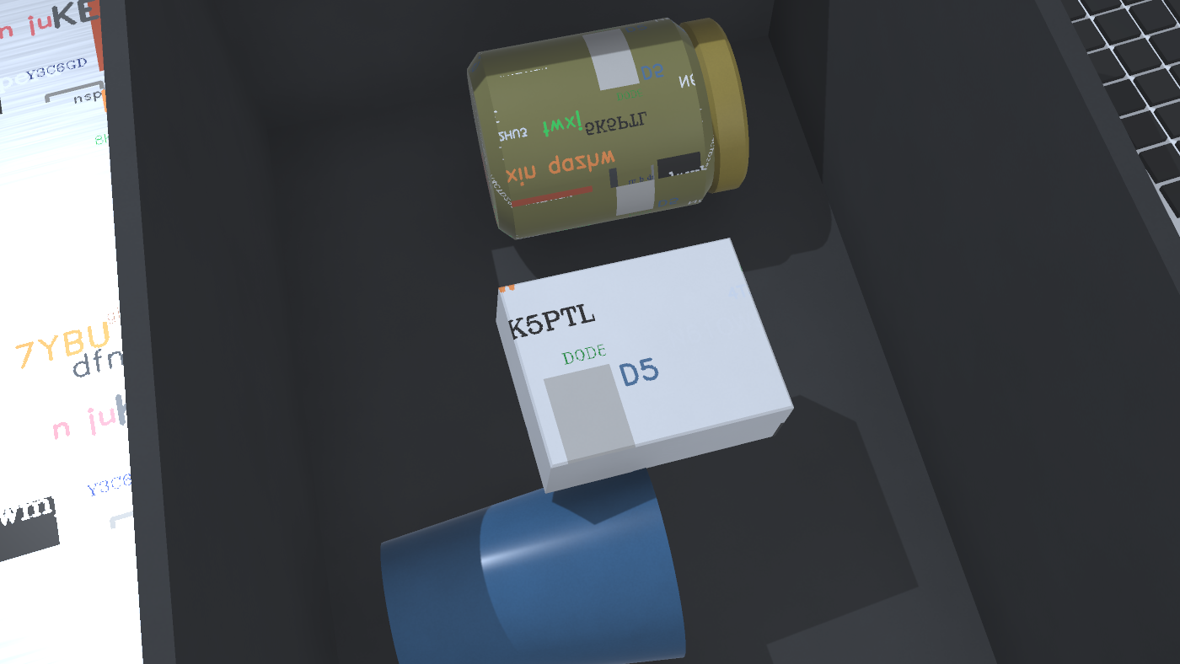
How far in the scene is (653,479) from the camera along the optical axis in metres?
0.515

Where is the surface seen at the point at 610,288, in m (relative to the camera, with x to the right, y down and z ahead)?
(0.007, -0.015, 0.445)

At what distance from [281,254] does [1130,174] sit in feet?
1.184

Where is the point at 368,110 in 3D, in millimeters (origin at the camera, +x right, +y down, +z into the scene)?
(-105, -105, 599)

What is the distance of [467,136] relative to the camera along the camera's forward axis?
0.592 metres

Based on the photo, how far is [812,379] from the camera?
1.754ft

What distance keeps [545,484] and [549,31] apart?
23.8 centimetres

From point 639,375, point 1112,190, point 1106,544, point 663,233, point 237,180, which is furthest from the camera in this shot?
point 663,233

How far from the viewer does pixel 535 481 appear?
51.5 centimetres

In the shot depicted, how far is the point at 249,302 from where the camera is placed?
451 millimetres

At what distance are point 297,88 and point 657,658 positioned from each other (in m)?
0.304

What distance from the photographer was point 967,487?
474 mm

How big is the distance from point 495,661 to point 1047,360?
0.208 meters

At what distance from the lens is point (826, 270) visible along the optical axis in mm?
558

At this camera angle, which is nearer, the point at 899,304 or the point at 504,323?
the point at 504,323

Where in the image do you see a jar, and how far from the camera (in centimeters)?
(608, 124), 50.4 centimeters

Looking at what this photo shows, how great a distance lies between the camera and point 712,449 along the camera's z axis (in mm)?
452

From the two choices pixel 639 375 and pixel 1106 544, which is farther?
pixel 639 375

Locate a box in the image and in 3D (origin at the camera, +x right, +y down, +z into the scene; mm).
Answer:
[640, 363], at (17, 11, 434)
